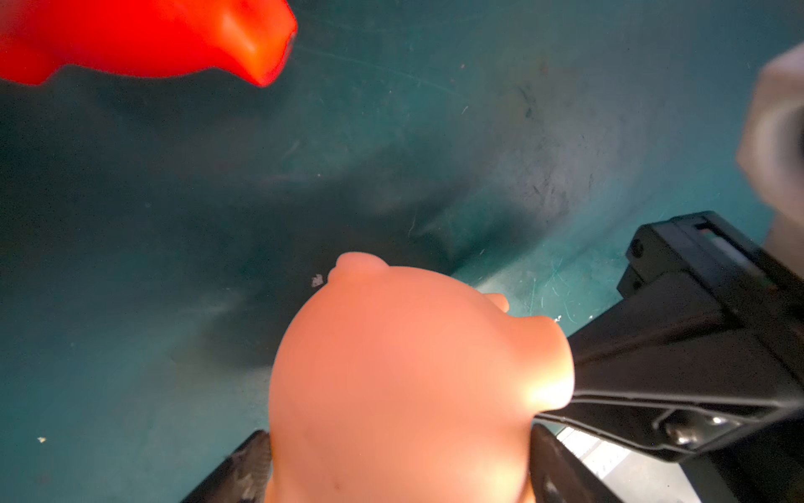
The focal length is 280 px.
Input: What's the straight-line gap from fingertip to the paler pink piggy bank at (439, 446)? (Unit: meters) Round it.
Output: 0.02 meters.
